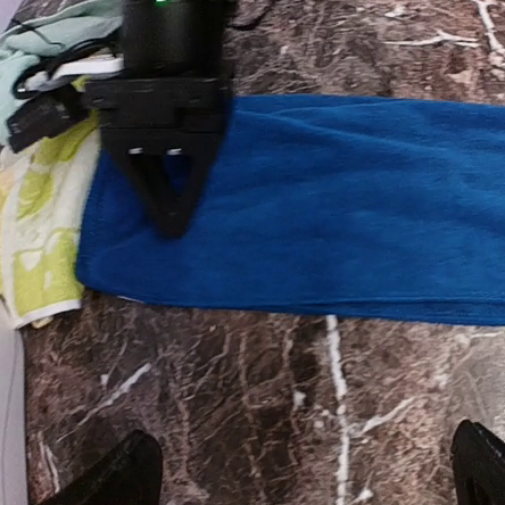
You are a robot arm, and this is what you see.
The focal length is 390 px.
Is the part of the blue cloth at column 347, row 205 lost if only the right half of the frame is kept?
No.
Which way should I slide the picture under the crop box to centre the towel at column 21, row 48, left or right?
Right.
